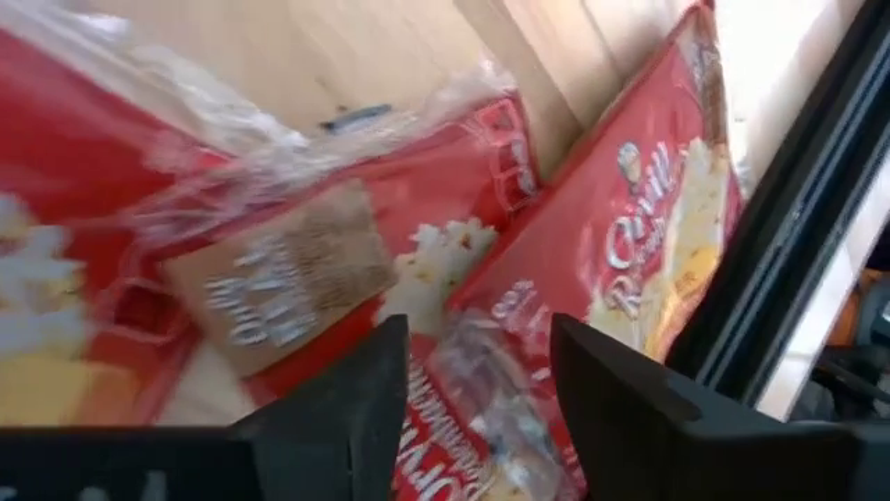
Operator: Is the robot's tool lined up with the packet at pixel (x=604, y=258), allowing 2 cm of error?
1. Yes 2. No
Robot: 2. No
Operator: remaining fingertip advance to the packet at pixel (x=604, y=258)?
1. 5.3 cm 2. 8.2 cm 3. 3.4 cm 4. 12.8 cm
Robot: 3. 3.4 cm
